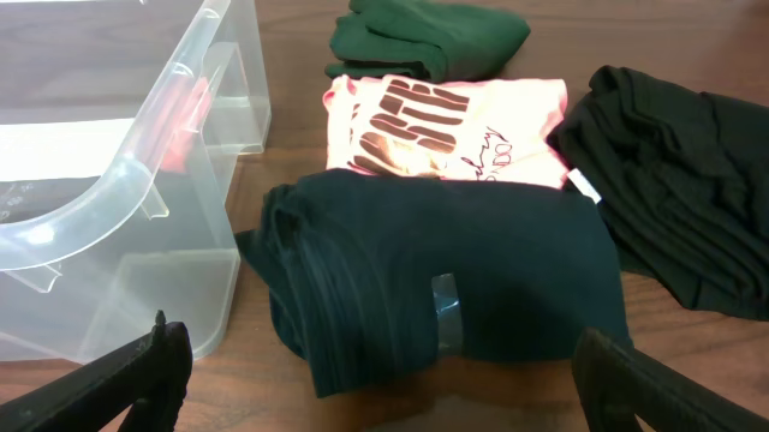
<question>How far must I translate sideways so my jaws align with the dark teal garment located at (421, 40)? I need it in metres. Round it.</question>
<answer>right 0.03</answer>
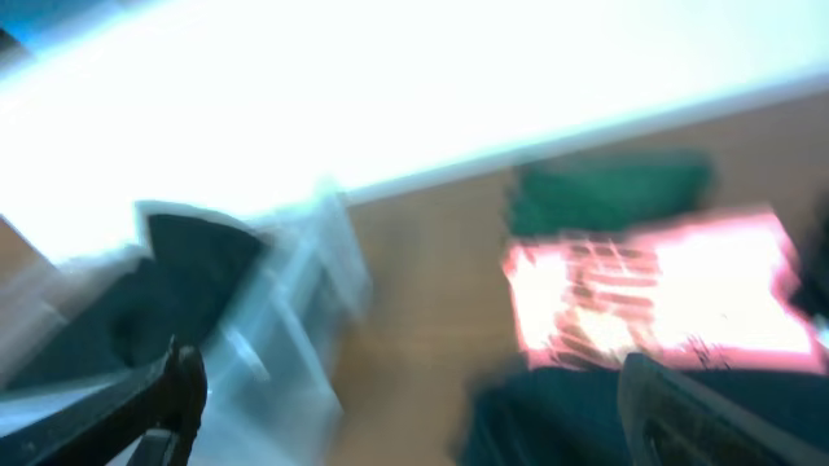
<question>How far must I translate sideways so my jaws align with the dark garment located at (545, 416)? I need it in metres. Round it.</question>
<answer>right 0.08</answer>
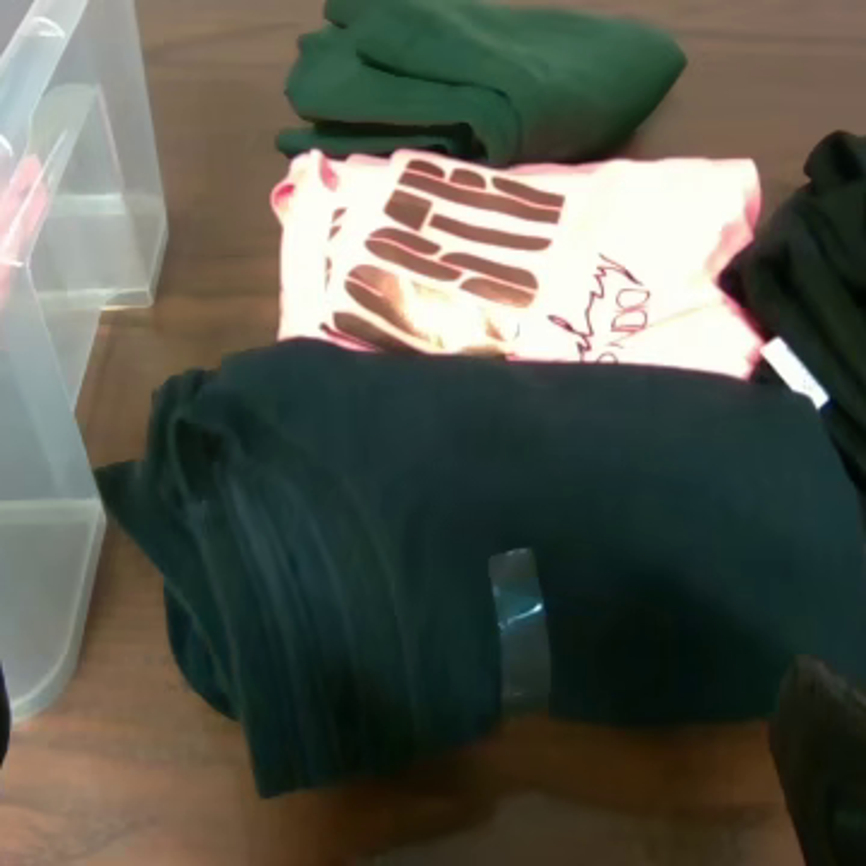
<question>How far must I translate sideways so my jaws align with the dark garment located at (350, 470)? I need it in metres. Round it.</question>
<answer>left 0.01</answer>
